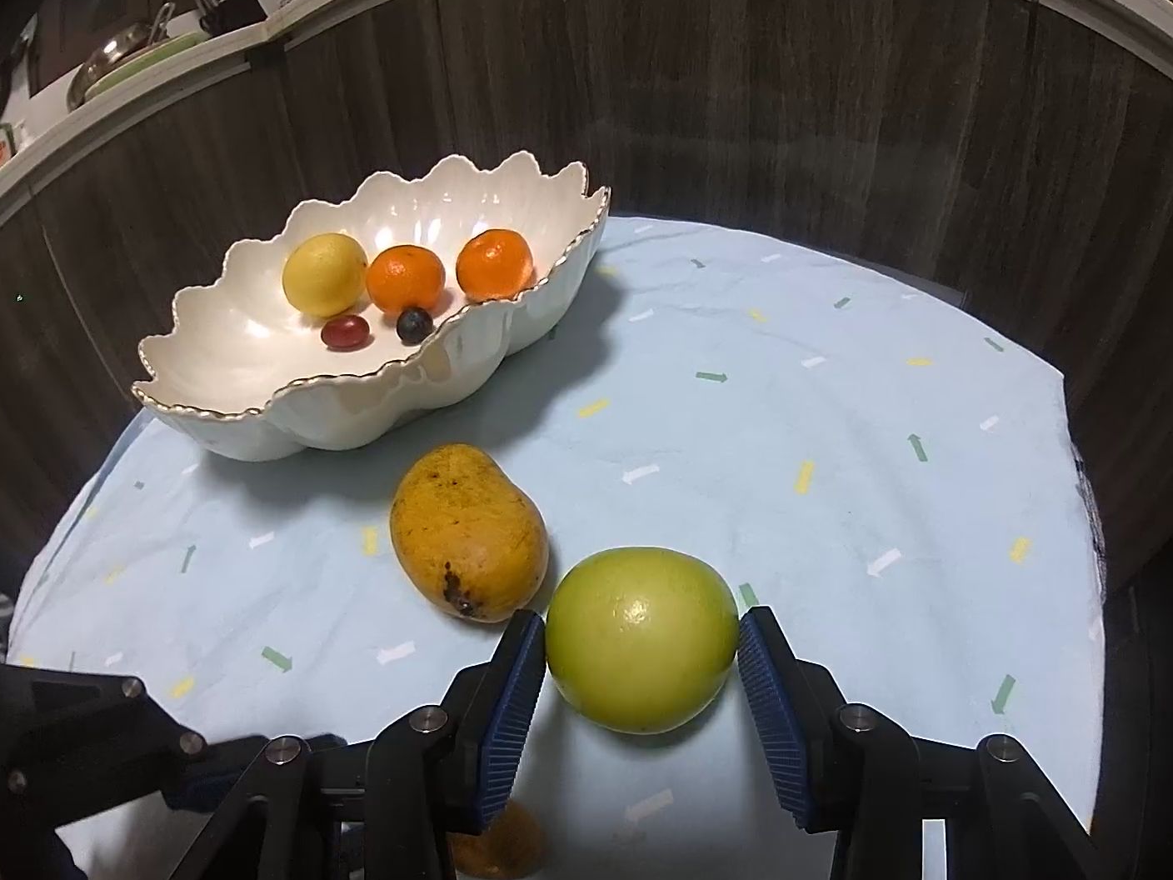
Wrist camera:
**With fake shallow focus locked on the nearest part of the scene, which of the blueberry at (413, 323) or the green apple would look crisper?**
The green apple.

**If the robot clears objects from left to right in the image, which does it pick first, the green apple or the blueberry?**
The blueberry.

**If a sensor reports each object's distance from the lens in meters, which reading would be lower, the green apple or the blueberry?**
The green apple.

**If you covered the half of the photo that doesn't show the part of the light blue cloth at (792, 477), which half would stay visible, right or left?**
Right.

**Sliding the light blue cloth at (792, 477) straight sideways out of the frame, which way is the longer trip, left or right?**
Left.

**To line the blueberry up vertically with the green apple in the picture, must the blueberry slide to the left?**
No.

